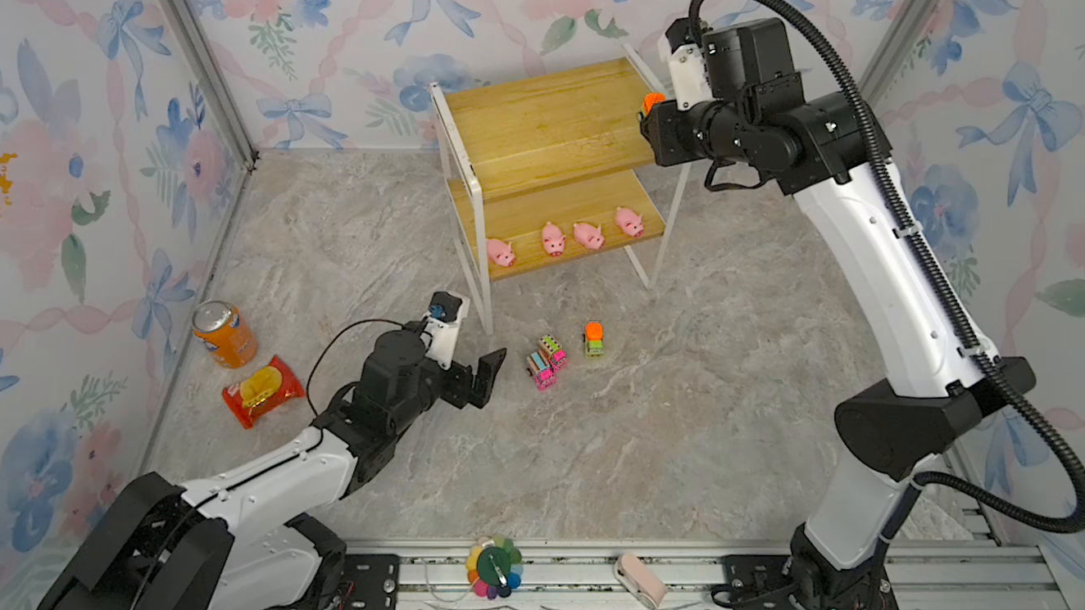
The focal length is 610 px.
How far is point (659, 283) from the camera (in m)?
1.026
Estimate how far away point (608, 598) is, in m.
0.755
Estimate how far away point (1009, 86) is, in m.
0.831
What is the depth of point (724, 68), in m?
0.537
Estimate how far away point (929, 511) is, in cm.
81.7
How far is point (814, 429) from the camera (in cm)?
88.4
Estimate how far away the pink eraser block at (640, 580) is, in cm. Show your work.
Edges: (617, 556), (663, 603)
True size ≈ 7.5 cm
Apparent size = sqrt((663 - 617)^2 + (603 - 556)^2) = 66 px
Depth = focal length * true size / apparent size = 610 * 7.5 / 66 = 69.3 cm
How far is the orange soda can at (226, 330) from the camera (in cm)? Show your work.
Edges: (198, 303), (253, 358)
True size ≈ 11.6 cm
Apparent size = sqrt((253 - 198)^2 + (358 - 303)^2) = 78 px
Depth = focal length * true size / apparent size = 610 * 11.6 / 78 = 90.7 cm
